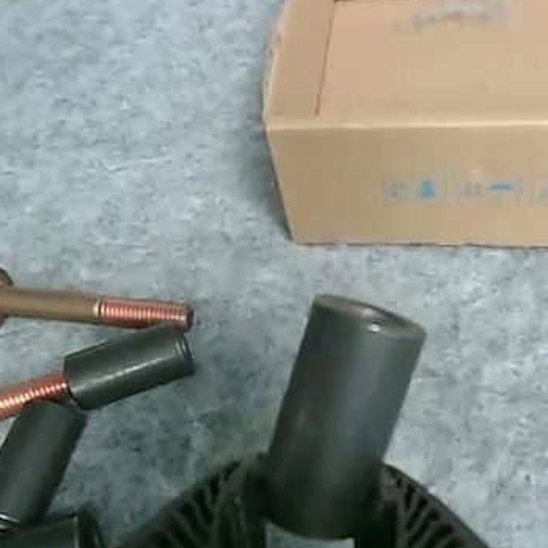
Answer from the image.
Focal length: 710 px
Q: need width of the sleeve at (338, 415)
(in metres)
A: 0.018 metres
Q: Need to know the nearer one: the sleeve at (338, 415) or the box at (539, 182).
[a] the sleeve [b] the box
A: [a]
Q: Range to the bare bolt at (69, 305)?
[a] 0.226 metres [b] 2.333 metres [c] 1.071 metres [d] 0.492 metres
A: [a]
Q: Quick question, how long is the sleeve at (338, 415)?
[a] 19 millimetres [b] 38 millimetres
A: [b]
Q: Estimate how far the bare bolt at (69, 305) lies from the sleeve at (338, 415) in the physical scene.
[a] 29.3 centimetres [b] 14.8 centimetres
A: [b]
